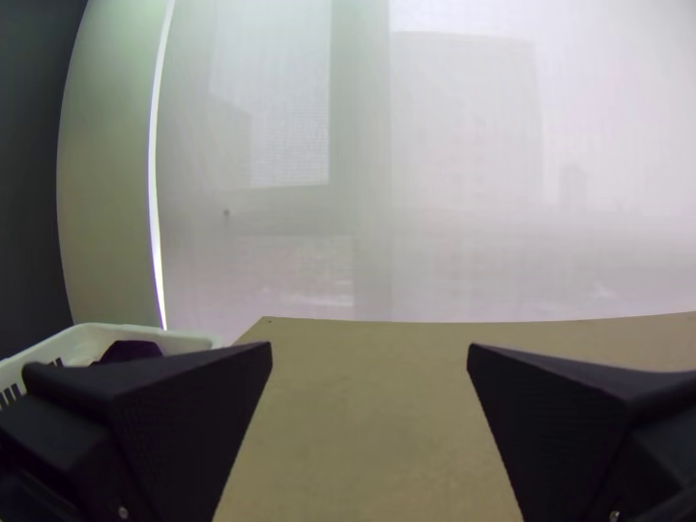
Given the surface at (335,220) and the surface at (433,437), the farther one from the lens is the surface at (335,220).
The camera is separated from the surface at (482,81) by 56.6 centimetres.
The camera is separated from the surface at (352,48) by 59.4 centimetres.
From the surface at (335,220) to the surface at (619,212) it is 64.4 centimetres.
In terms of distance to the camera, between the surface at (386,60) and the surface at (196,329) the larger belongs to the surface at (196,329).
